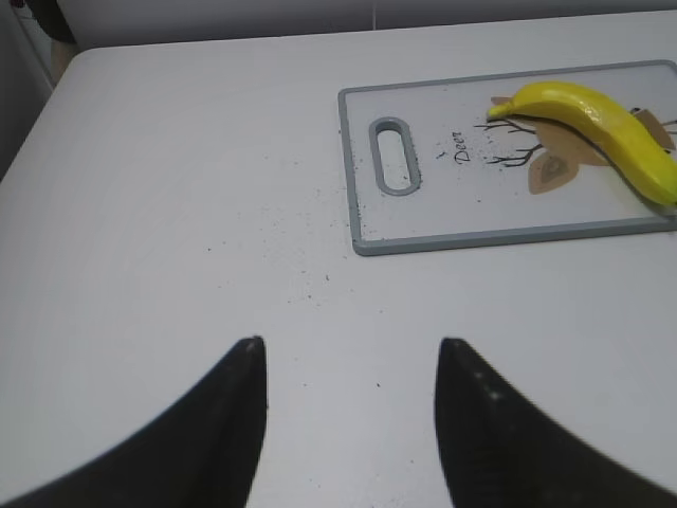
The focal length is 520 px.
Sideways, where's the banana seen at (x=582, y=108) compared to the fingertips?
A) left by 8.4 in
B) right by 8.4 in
B
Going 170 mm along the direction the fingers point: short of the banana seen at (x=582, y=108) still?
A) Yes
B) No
A
